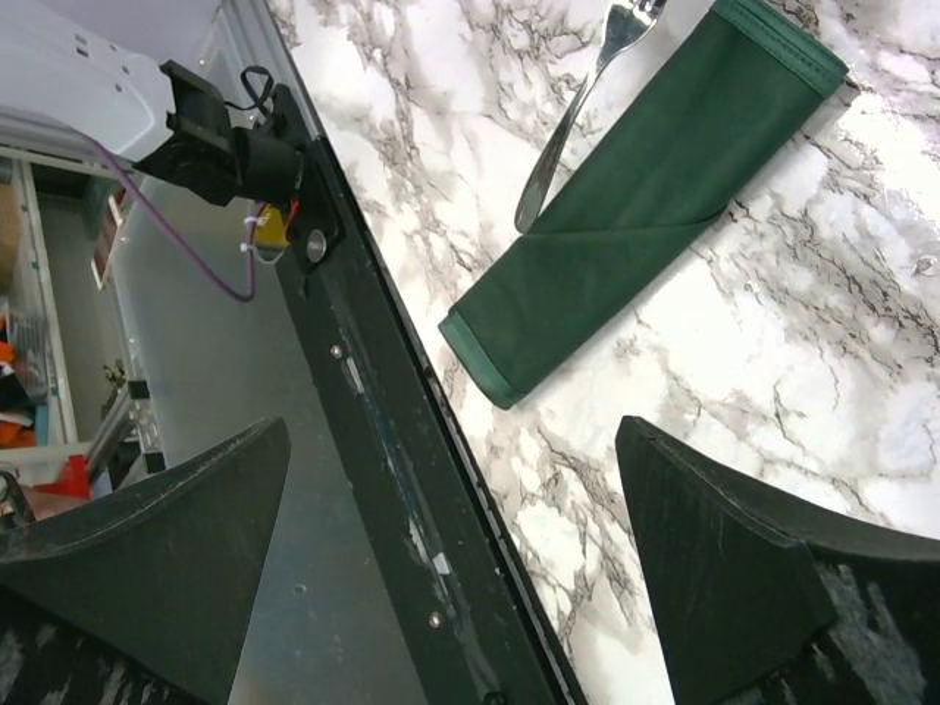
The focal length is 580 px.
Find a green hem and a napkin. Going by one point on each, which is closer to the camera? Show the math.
Green hem: at (494, 385), depth: about 36.9 cm
Napkin: at (749, 77), depth: about 26.4 cm
Compare the depths: 26.4 < 36.9
Closer: napkin
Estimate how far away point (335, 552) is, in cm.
52.4
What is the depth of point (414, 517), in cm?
45.3
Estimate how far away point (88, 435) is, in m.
2.05
